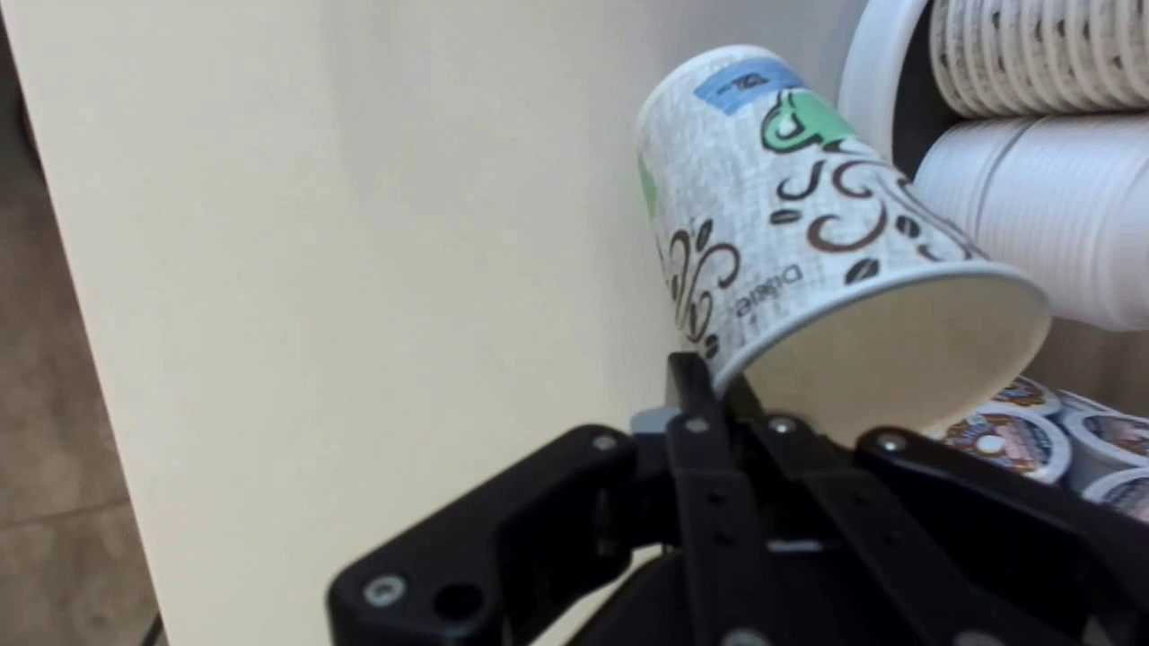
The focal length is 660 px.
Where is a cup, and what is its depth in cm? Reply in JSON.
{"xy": [764, 198], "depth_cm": 15.6}
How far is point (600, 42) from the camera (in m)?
0.291
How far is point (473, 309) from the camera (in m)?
0.294
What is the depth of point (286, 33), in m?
0.244
